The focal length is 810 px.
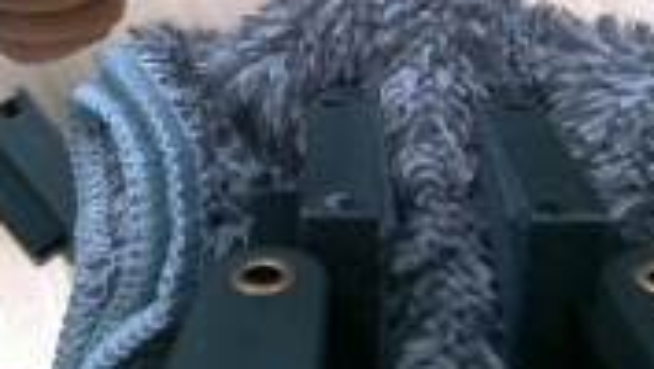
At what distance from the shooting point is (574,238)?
0.235 ft

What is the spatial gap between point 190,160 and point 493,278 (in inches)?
1.40

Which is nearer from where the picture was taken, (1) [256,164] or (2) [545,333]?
(2) [545,333]

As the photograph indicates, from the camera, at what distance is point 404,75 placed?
97 millimetres

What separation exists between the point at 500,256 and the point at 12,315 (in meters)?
0.20

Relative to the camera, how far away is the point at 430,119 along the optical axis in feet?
0.31

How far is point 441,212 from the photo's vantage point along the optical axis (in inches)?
3.44

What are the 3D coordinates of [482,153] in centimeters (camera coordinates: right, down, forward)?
(1.7, -0.4, 8.9)

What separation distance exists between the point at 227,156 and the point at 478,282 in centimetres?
3.2

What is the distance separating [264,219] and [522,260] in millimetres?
27

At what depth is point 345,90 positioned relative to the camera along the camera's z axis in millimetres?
96

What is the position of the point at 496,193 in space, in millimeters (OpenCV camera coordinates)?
(17, 1, 81)

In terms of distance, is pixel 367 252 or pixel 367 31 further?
pixel 367 31

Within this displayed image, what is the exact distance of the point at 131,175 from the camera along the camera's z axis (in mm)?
92

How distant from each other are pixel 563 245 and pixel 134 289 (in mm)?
46

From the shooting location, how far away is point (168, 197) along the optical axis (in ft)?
0.30

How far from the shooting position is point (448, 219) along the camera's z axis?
0.285 ft

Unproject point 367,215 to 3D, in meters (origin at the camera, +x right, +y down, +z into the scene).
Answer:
(0.004, 0.003, 0.072)

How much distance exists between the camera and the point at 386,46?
0.335 ft
